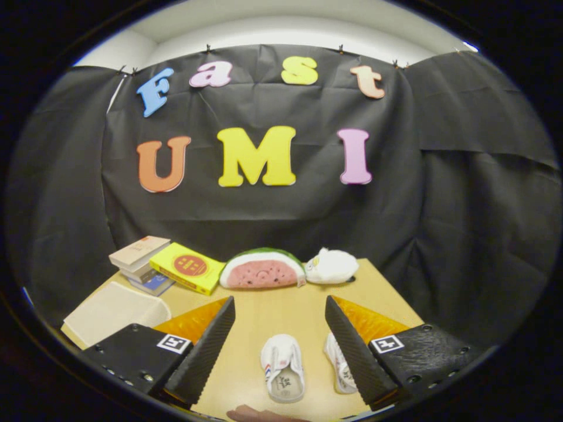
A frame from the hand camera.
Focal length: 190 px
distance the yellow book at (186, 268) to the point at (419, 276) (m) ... 1.177
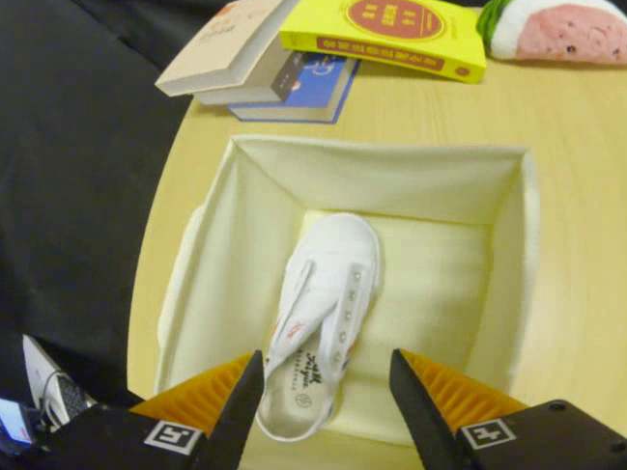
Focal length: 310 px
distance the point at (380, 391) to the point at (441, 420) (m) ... 0.189
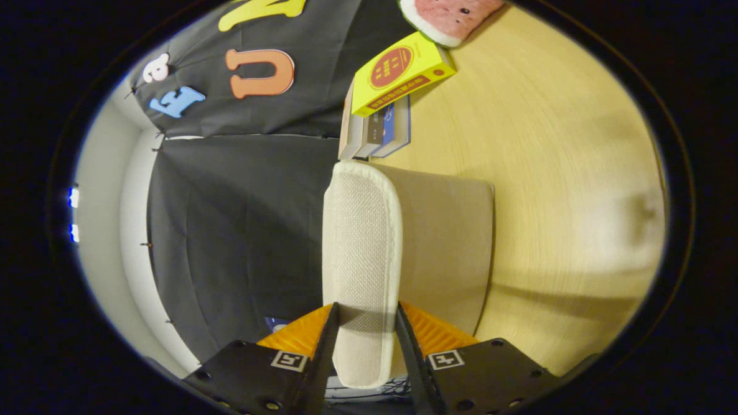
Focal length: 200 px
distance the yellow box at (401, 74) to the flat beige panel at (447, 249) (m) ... 0.349
